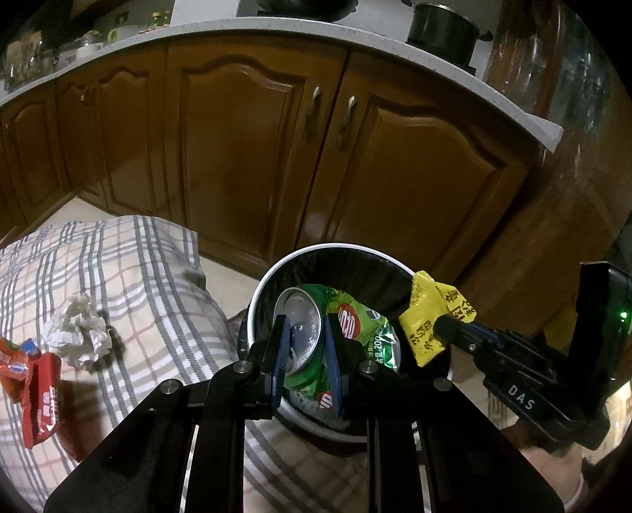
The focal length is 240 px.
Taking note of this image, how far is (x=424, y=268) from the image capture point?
59.1 cm

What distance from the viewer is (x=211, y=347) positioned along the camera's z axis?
17.0cm

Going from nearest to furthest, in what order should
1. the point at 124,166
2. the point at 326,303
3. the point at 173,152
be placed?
1. the point at 326,303
2. the point at 173,152
3. the point at 124,166

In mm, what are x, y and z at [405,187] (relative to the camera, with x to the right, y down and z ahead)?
(217, -152, 473)

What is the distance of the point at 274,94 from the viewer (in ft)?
1.36

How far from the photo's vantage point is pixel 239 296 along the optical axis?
783 millimetres

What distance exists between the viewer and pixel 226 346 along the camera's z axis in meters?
0.19

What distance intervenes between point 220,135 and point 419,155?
453 mm

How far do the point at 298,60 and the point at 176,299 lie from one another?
0.46 m

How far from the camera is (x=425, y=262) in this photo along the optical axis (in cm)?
57.9

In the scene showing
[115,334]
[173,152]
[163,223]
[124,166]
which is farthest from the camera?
[124,166]

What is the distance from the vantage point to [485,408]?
23.91 inches

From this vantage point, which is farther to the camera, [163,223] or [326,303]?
[163,223]

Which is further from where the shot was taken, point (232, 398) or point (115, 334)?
point (115, 334)

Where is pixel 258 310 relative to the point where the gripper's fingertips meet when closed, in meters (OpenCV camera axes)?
(-0.038, 0.008, 0.064)

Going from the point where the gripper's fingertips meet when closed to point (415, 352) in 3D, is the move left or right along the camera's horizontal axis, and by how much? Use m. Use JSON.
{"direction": "right", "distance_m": 0.089}

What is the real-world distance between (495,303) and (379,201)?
0.43 meters

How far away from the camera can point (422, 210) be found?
0.49 meters

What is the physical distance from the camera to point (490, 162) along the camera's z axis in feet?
1.20

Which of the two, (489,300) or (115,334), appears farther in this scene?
(489,300)

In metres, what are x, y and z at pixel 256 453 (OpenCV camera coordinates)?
(-0.033, 0.135, 0.126)

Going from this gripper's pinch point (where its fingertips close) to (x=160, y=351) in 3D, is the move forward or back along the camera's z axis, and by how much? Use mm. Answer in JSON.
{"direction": "forward", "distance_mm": 28}

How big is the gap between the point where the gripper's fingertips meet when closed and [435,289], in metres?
0.11

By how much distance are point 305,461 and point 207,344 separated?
116 millimetres

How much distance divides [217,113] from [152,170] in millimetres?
340

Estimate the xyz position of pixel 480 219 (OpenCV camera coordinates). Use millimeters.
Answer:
(409, -89, 451)

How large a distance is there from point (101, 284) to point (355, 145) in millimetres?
481
